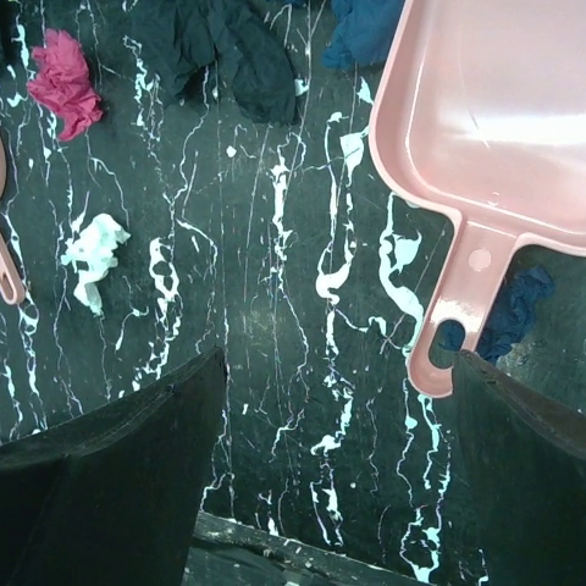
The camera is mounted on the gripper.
Query: From the middle of the image, which direction, right or left, should a sideways sweep go so that it meets the pink dustpan near [560, 110] on its way to the border?
(A) right
(B) left
Result: (A)
Query: If the gripper moves right in the camera's view, relative to the dark blue scrap near [518, 311] is it heading away from it or toward it?
(A) away from it
(B) toward it
Result: (B)
Query: If the photo is rotated 90 degrees clockwise, which ends up farther right: the pink dustpan near [560, 110] or the dark blue scrap near [518, 311]?
(A) the dark blue scrap
(B) the pink dustpan
Result: (B)
Query: Camera's-eye view: which sideways move, left or right, would carry the gripper clear of the dark blue scrap near [518, 311]?
(A) left
(B) right
Result: (A)
Query: To tow the pink dustpan near [560, 110] further from the centre of the photo, which side of it should the rope be tied to, right or left?
(A) left
(B) right
Result: (B)
